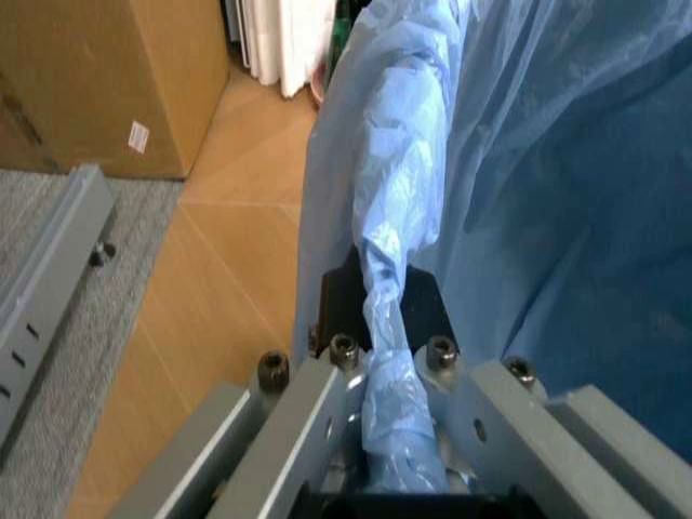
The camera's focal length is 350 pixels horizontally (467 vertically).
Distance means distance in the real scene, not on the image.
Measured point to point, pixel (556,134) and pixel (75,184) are 65.3 cm apart.
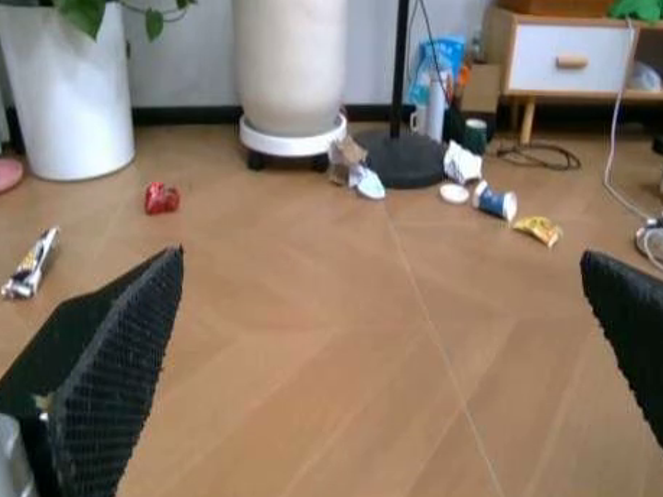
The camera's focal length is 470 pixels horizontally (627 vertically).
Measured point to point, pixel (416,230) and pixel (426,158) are 37.5 cm apart.
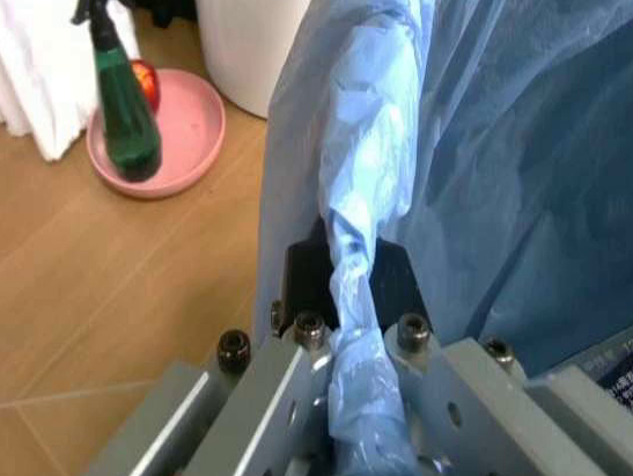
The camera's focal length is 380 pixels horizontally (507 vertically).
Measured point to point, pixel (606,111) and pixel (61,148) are 65.0 cm apart.
